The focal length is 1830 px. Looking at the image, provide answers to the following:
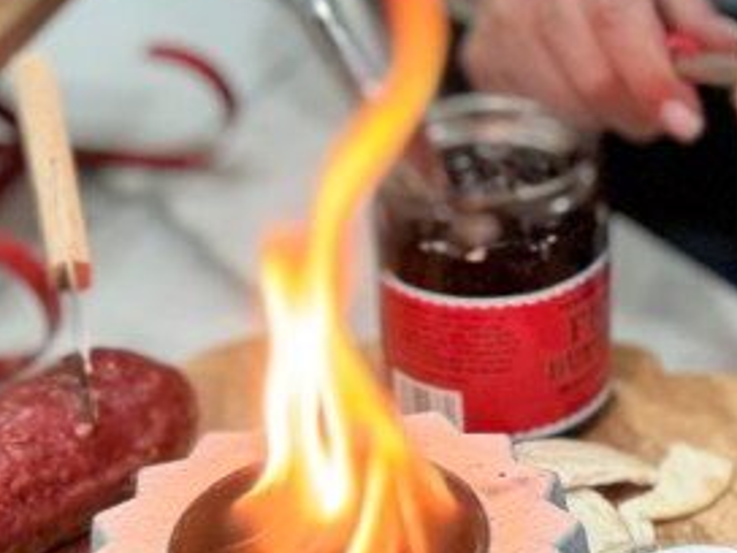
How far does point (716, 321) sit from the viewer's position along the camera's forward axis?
0.99m

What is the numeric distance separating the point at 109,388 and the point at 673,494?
0.84 feet

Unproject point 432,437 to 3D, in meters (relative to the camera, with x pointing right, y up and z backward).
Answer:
(0.02, -0.06, -0.69)

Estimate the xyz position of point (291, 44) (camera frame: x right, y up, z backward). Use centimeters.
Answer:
(-5, 16, -133)

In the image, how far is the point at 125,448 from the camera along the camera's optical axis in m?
0.82

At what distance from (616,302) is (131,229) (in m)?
0.31

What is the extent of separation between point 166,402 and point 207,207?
1.05ft

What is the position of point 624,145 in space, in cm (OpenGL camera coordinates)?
(15, 8, -109)

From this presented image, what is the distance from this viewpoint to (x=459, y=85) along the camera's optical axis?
1131mm

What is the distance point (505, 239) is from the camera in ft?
2.69

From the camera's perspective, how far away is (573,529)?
0.63 meters

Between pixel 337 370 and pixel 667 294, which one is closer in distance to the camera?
pixel 337 370

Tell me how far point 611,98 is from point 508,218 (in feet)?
0.28

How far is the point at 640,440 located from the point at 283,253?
0.75ft

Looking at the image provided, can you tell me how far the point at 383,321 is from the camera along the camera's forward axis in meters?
0.87

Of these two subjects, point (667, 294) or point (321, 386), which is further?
point (667, 294)

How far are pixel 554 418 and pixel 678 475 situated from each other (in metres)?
0.07

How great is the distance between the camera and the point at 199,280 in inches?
42.7

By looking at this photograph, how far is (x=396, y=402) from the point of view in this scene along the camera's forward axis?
878mm

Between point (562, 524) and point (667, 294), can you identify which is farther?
point (667, 294)

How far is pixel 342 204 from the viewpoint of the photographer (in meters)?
0.74
